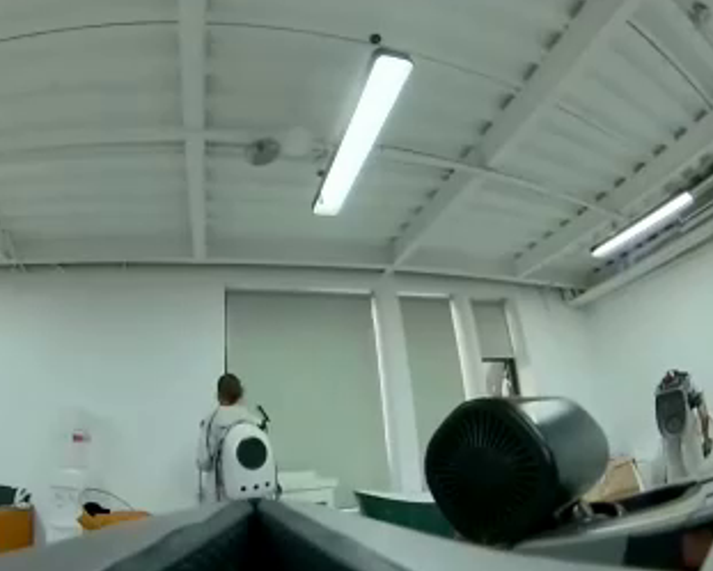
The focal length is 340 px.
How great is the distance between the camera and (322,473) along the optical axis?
8.766ft

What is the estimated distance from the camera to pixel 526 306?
4.361 meters

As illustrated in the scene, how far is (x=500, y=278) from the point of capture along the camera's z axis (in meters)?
4.032

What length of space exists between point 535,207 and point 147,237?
3485 millimetres

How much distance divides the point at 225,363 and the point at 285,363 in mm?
541

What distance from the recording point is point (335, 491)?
2.649 metres

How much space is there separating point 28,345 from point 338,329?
284.8 centimetres

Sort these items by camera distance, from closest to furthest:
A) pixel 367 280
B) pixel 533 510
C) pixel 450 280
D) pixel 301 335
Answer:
pixel 533 510 < pixel 301 335 < pixel 367 280 < pixel 450 280

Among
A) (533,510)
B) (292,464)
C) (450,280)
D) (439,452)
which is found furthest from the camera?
(450,280)

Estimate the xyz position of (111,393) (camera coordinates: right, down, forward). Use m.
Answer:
(-1.901, 0.835, 2.166)

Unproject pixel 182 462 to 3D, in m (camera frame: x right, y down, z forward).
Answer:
(-1.272, 1.352, 2.172)

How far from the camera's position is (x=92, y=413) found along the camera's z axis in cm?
197.9

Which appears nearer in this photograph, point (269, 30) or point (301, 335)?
point (269, 30)

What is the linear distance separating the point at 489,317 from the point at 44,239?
15.646ft

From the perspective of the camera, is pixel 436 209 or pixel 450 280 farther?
pixel 450 280

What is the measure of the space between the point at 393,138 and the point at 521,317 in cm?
293.4

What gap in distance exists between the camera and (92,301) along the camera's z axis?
7.905ft

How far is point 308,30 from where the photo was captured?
1.494 meters

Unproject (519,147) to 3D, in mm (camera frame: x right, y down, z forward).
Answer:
(1180, -975, 2469)

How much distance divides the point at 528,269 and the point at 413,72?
2858 millimetres

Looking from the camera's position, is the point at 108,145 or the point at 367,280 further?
the point at 367,280

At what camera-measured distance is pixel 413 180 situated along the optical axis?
2.669 meters

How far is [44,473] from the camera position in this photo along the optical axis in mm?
1664
